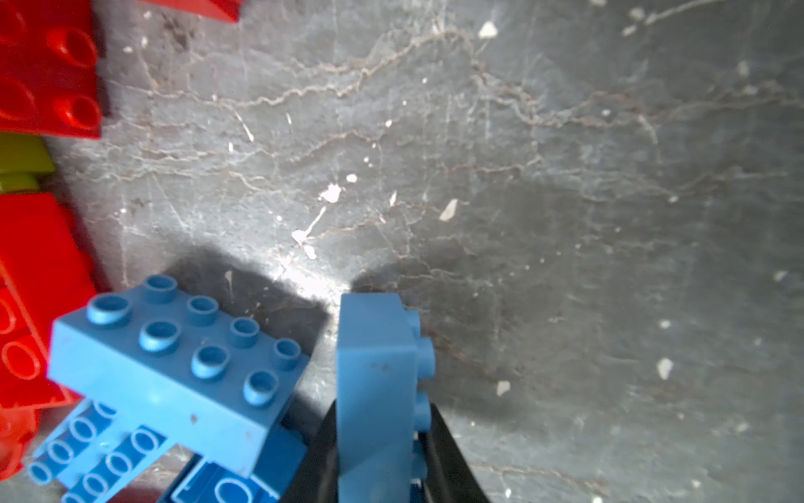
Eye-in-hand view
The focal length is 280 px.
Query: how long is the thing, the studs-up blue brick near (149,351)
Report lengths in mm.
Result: It comes to about 64 mm.
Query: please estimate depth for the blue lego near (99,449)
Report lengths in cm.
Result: Its depth is about 10.2 cm.
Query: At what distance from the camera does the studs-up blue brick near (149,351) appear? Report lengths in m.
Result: Close to 0.079 m.
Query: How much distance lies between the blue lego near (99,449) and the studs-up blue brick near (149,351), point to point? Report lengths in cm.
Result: Close to 6.1 cm.
